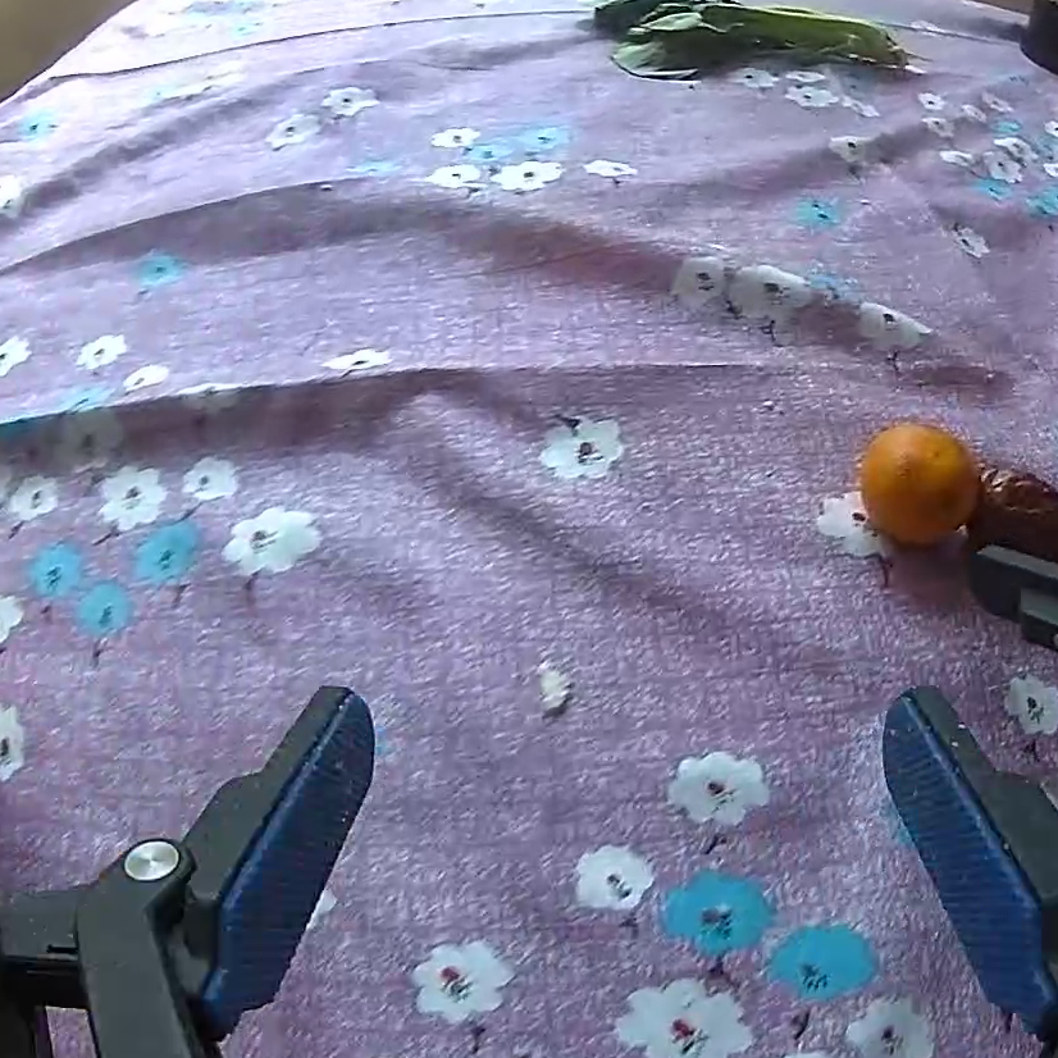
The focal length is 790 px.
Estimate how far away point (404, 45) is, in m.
0.39
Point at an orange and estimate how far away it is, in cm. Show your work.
Pixel: (920, 483)
Endpoints: (919, 423), (919, 545)
Span in pixels = 545 − 423 = 122 px
Real span ≈ 3.3 cm
Distance from the camera = focal length × real span ÷ span in pixels = 790 × 3.3 ÷ 122 = 21.4 cm
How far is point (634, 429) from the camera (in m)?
0.23
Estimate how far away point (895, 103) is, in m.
0.38
